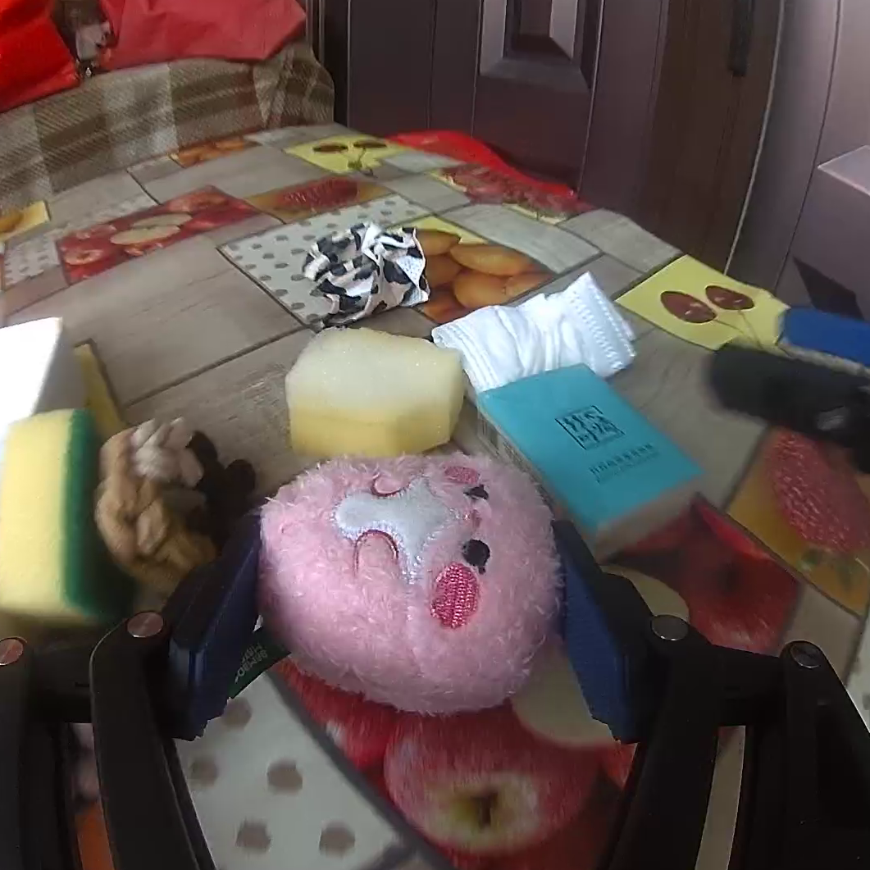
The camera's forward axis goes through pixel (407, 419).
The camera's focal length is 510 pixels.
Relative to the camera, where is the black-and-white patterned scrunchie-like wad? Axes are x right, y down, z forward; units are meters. (-0.019, -0.071, 0.251)
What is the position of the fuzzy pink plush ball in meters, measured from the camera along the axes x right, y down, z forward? (0.001, 0.034, 0.095)
